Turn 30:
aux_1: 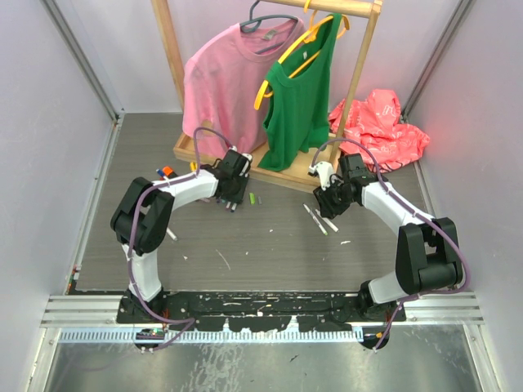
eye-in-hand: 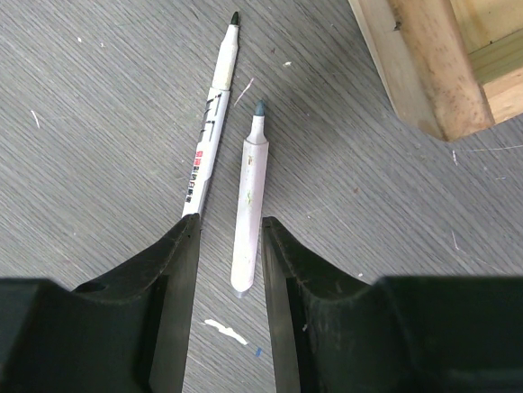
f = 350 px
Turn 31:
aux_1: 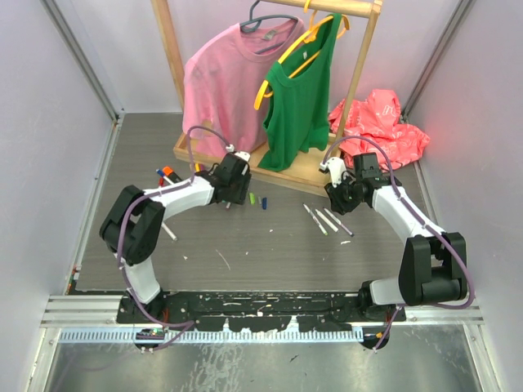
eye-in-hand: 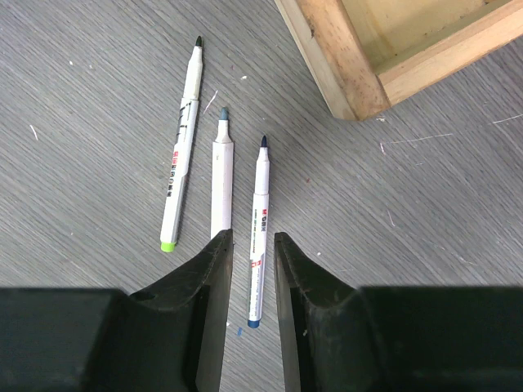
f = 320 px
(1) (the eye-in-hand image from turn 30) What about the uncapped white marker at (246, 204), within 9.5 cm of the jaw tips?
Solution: yep
